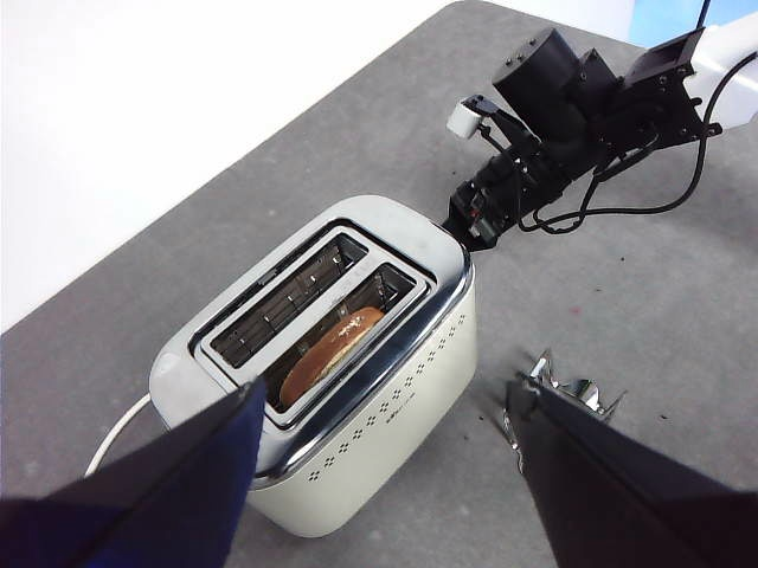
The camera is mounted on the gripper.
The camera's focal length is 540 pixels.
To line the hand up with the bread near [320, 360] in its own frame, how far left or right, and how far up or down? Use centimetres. Left: 5.0 cm, down: 11.5 cm.
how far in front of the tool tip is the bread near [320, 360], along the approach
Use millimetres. Approximately 237 mm.
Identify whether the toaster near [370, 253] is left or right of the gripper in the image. Left.
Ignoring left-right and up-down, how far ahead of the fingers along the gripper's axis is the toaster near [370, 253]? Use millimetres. Approximately 312 mm.
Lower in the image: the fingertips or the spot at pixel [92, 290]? The fingertips.
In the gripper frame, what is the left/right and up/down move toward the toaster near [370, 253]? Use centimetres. Left: 1.6 cm, down: 5.8 cm.
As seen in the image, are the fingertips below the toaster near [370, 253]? Yes.
